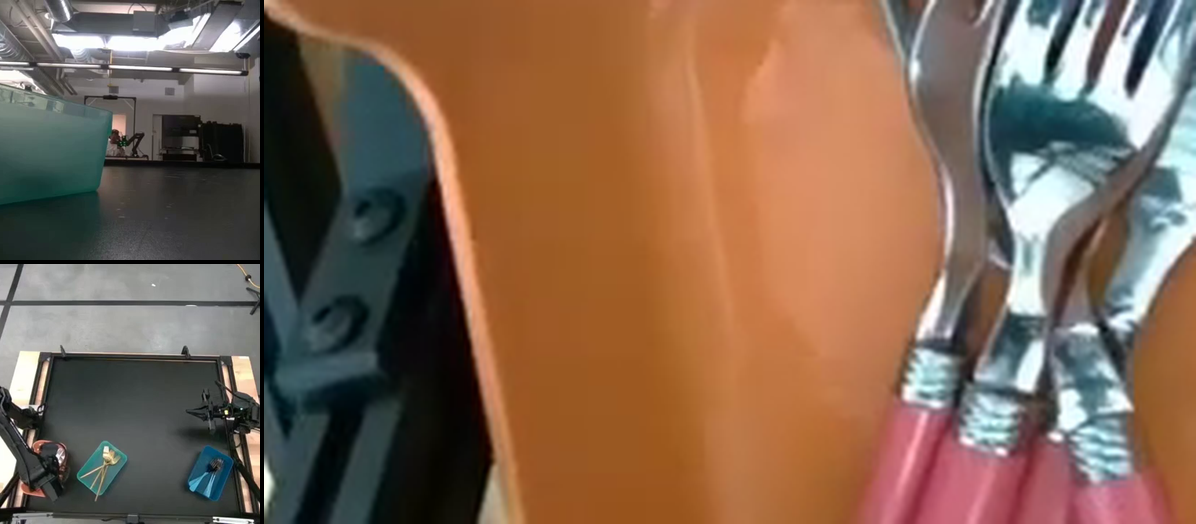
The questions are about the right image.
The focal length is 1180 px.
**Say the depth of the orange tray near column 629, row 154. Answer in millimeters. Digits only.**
204

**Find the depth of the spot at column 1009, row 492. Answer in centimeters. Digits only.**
16.9

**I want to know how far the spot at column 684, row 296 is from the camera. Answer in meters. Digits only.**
0.210

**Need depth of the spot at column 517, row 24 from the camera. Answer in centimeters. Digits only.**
18.1

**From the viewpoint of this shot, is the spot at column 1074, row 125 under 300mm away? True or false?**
True

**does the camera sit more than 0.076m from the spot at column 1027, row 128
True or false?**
True

